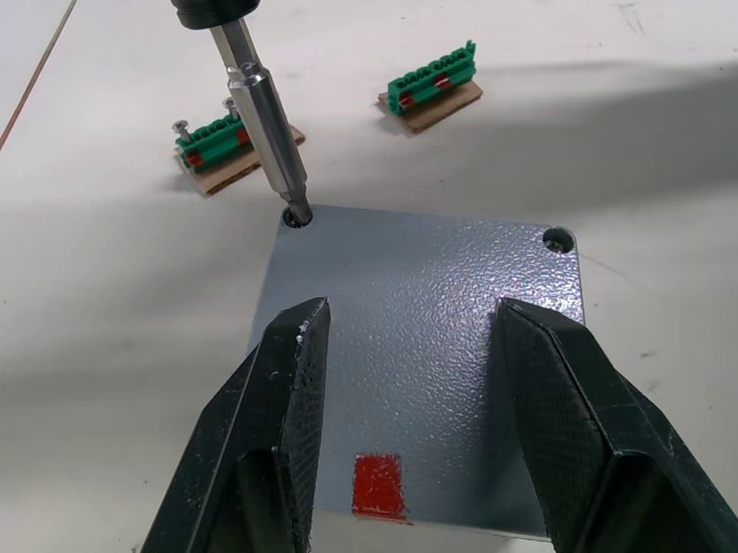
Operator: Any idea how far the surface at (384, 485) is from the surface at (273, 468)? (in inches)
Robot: 1.4 inches
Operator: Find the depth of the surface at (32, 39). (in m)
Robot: 0.245 meters
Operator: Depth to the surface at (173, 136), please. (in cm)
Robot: 21.0 centimeters
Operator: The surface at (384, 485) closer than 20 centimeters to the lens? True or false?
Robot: true
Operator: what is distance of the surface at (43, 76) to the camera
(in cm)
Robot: 23.2 centimeters
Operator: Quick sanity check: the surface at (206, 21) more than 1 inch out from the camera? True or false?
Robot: true
